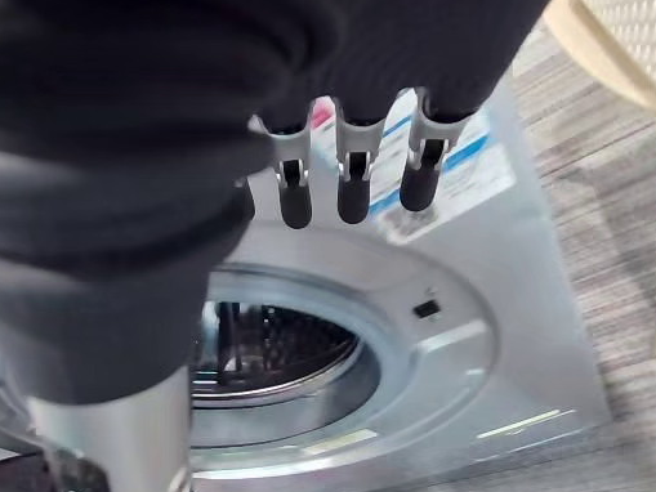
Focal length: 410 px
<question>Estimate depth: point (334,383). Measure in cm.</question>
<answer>roughly 40.1 cm</answer>
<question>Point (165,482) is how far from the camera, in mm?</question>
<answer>roughly 65 mm</answer>
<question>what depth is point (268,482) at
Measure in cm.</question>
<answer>roughly 48.8 cm</answer>
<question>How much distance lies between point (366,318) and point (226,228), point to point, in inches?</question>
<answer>roughly 8.2 in</answer>
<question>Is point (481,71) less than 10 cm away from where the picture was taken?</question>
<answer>yes</answer>
